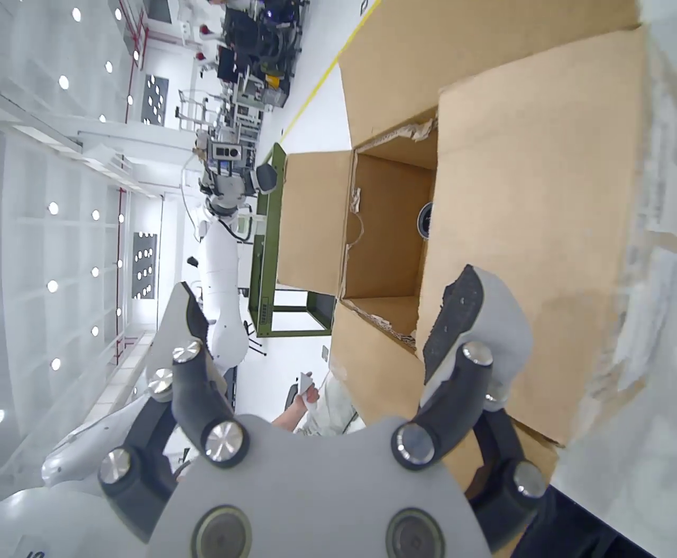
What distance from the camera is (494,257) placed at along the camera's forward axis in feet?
0.556

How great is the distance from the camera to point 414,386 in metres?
0.243

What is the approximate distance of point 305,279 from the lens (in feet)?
1.427

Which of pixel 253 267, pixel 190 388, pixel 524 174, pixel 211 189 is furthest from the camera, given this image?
pixel 253 267

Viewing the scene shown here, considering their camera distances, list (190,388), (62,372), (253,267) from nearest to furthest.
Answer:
(190,388), (253,267), (62,372)

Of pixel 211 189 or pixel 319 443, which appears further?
pixel 211 189

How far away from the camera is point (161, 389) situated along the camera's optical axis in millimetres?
74

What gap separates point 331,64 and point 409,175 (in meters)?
2.591

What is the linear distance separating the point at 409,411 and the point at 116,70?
306.15 inches

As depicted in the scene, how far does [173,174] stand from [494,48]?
7291 mm

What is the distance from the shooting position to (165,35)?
16.587 feet

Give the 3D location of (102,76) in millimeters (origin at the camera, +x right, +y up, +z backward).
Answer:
(-4445, 3794, -4501)

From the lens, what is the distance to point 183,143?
16.415ft

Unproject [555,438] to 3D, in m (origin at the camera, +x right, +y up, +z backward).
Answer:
(0.136, -0.102, -0.135)

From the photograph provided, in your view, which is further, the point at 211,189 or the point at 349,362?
the point at 211,189

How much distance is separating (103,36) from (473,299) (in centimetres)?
756.9

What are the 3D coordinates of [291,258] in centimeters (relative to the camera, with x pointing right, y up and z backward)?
(-6.7, 1.8, -44.5)

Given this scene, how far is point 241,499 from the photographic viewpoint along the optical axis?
0.160 feet

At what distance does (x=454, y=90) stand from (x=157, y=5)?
7.821 metres

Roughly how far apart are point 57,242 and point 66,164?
1496mm

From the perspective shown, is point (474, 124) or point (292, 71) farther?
point (292, 71)

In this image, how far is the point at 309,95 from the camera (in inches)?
109.97

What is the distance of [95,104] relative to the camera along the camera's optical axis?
449.3 centimetres
